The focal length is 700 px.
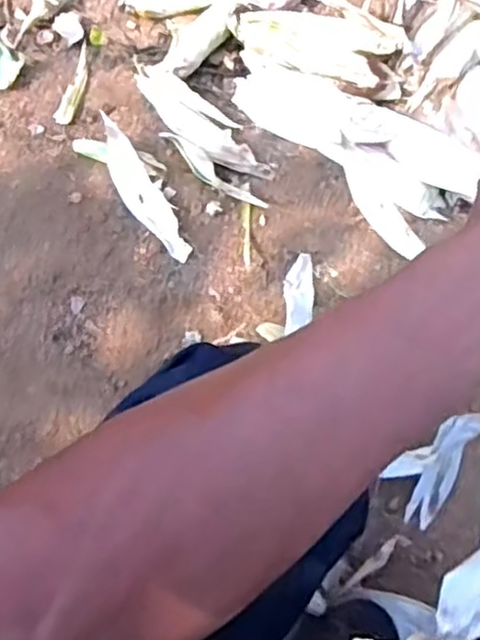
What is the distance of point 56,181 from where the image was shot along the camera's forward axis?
0.83 m

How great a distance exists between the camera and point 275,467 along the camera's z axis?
0.28 m

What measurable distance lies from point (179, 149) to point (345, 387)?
2.178 feet

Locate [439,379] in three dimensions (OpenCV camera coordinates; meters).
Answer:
(0.079, 0.022, 0.299)

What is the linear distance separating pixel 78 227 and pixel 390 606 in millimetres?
539

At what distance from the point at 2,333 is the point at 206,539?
2.014 feet

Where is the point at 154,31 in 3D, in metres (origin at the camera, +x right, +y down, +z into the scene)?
(-0.127, -0.431, 0.984)

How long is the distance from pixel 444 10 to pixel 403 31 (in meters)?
0.12

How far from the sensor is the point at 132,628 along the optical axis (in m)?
0.27

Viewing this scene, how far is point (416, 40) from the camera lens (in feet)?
3.12

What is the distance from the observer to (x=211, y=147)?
2.892ft

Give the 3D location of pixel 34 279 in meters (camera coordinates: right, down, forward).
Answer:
(-0.245, -0.049, 0.816)

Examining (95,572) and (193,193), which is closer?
(95,572)

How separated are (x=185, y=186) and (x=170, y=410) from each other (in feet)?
2.02

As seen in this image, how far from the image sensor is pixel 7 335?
0.81m

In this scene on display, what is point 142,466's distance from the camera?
0.27 metres

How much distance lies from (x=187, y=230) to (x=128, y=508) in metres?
0.60

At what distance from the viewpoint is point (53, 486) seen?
0.863 ft

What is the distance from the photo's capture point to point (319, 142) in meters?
0.92
